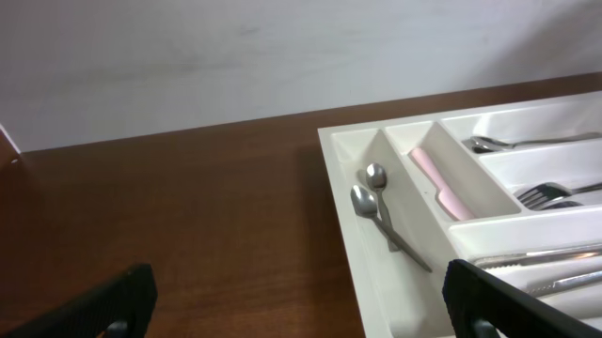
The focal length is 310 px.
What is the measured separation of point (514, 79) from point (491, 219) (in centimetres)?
49.9

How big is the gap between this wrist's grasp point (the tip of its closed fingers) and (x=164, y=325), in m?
0.254

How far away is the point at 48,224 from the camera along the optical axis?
0.425 meters

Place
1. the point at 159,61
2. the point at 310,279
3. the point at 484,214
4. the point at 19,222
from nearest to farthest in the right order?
the point at 310,279 < the point at 484,214 < the point at 19,222 < the point at 159,61

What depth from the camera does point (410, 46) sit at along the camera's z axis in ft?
1.909

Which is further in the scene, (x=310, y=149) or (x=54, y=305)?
(x=310, y=149)

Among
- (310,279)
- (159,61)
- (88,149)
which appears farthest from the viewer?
(88,149)

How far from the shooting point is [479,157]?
0.364 meters

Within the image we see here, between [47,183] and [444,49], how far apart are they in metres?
0.763

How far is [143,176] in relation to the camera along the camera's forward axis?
502mm

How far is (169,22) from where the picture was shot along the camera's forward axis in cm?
53.0

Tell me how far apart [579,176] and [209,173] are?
0.507 meters

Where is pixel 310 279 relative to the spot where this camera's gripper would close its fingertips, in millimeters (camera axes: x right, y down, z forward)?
(10, 77, 212)

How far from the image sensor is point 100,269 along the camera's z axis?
347 millimetres

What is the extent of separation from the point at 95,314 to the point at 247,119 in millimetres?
592

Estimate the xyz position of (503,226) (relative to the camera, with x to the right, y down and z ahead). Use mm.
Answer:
(188, 53, 282)

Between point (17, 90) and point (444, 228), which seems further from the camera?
point (17, 90)

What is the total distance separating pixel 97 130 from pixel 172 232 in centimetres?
38.4

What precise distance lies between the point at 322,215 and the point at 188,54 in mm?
400

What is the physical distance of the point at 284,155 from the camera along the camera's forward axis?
1.670 ft

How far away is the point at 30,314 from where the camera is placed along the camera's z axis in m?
0.309

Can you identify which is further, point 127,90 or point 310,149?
point 127,90

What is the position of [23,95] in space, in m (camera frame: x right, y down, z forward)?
(-0.528, -0.141, 0.572)

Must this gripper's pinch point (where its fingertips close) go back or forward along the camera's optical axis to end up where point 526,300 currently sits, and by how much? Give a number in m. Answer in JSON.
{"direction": "back", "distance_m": 0.029}

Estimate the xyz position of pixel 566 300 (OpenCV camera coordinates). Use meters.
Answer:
(0.222, 0.110, 0.253)

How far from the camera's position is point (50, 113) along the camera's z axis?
0.595m

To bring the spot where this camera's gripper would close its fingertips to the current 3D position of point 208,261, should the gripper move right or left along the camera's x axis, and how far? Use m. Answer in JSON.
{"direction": "left", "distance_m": 0.104}
